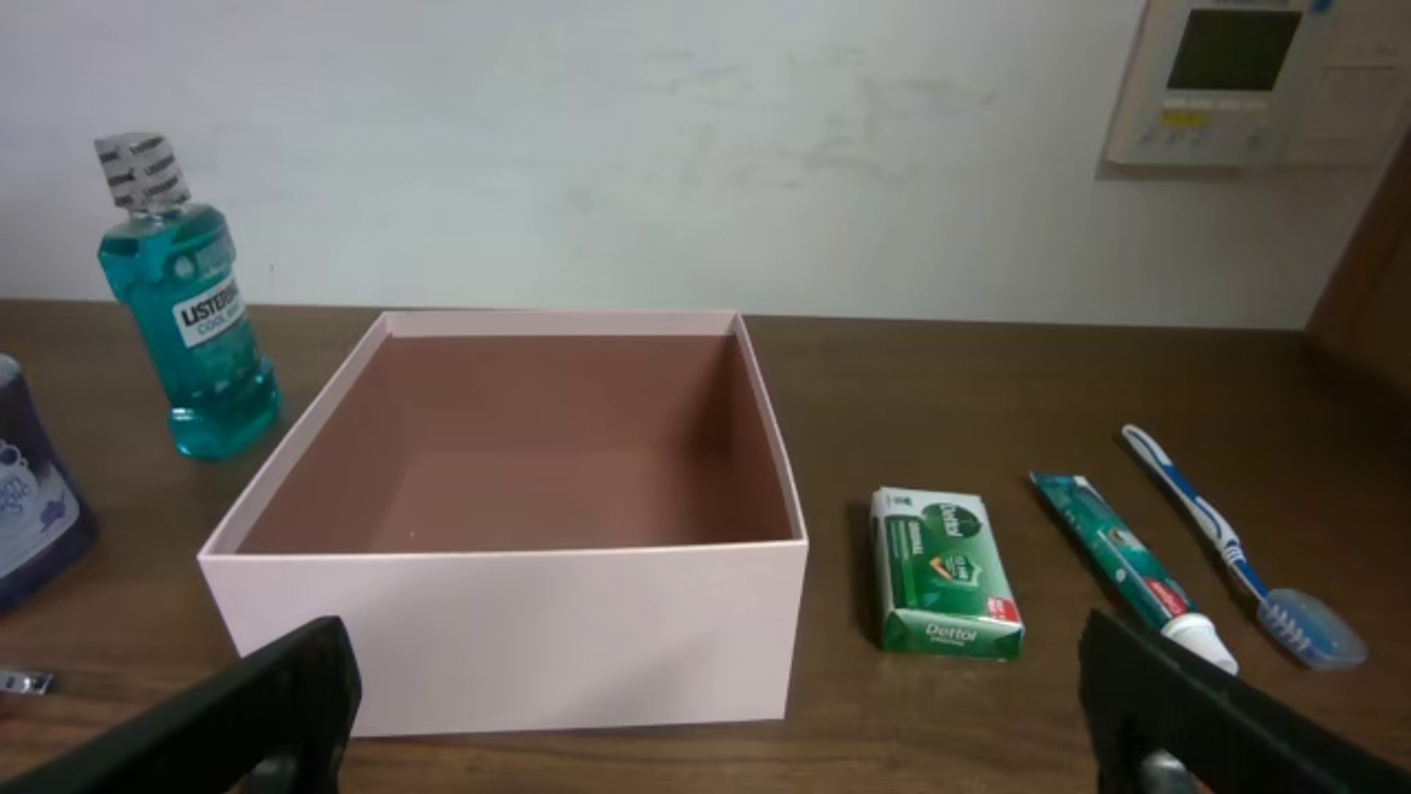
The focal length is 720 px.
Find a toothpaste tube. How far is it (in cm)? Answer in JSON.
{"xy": [1149, 587], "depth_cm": 32.0}
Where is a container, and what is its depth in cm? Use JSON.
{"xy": [516, 503], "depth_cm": 39.2}
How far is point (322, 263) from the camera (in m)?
0.607
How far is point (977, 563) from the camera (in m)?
0.320
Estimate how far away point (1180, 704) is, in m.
0.074
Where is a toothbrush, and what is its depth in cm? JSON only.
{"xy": [1301, 620], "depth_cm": 31.3}
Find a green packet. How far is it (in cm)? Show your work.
Pixel: (949, 598)
Opposite edges: (878, 573), (1004, 573)
Size in pixels = 1004 - 878 = 126 px
Physical size ≈ 5.5 cm
Depth = focal length · physical size / size in pixels = 720 · 5.5 / 126 = 31.4 cm
